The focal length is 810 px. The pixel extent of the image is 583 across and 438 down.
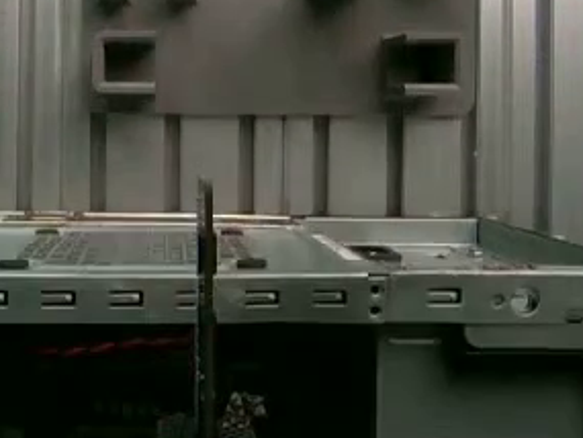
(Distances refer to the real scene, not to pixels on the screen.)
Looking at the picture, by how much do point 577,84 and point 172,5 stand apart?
0.724 ft

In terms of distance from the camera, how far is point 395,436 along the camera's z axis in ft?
0.981

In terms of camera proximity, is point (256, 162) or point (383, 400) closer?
point (383, 400)

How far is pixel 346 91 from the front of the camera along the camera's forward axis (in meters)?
0.434

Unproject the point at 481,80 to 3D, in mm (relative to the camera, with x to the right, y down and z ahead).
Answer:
(100, -75, 449)

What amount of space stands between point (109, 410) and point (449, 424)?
19.0 cm

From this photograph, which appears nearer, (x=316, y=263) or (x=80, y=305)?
(x=80, y=305)

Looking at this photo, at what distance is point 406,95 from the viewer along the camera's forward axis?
0.409 m

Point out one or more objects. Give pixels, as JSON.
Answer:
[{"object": "stick", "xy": [207, 297]}]

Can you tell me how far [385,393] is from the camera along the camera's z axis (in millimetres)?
296

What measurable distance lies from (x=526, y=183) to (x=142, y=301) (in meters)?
0.265

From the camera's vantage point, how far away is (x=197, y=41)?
418 mm

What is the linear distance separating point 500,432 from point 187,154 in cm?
20.7

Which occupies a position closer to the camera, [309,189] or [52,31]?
[52,31]

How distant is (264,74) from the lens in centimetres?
42.6

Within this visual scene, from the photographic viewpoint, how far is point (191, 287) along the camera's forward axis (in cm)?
26.5

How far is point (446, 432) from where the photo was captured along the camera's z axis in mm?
301

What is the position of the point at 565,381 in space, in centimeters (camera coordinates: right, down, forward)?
(9.2, 5.5, 30.5)
